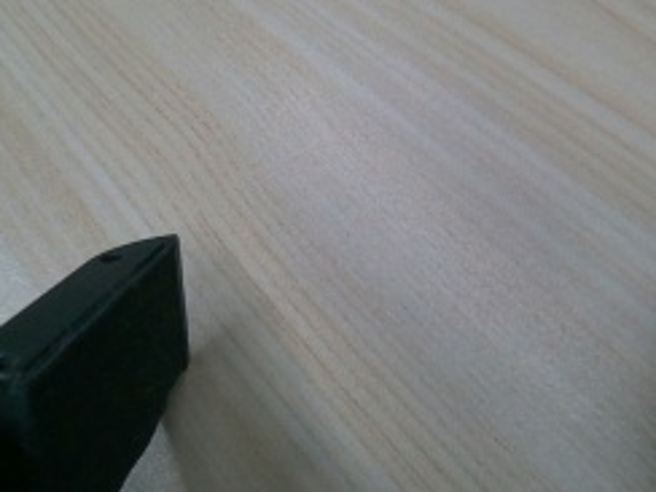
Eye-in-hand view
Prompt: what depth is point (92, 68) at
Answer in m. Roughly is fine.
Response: 0.13

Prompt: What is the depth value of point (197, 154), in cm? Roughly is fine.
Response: 12

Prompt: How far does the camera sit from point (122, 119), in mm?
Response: 126

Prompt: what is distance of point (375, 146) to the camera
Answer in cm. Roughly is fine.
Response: 12

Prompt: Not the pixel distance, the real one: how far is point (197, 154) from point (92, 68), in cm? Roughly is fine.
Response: 4

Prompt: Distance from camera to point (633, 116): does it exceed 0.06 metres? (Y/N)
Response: Y.

